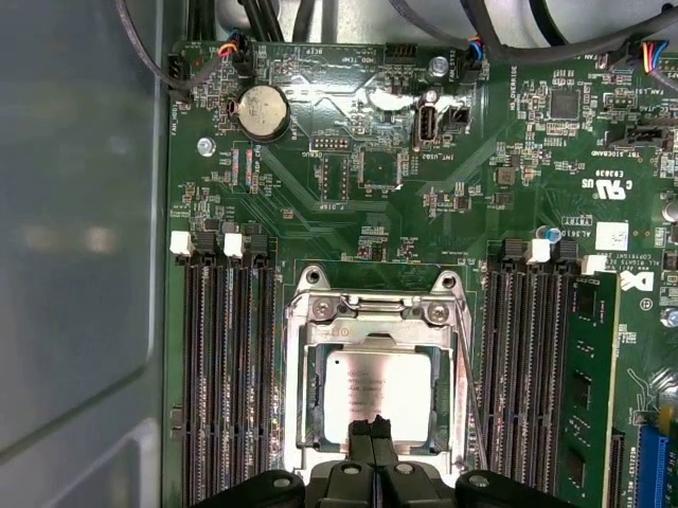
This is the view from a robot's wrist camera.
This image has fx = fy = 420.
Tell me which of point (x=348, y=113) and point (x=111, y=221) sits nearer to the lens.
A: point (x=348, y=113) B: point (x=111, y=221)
B: point (x=111, y=221)
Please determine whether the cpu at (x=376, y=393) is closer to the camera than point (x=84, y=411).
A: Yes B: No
B: No
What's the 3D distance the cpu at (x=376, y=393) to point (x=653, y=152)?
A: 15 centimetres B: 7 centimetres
A: 15 centimetres
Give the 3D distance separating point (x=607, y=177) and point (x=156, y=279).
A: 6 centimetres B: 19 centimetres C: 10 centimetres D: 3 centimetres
B: 19 centimetres
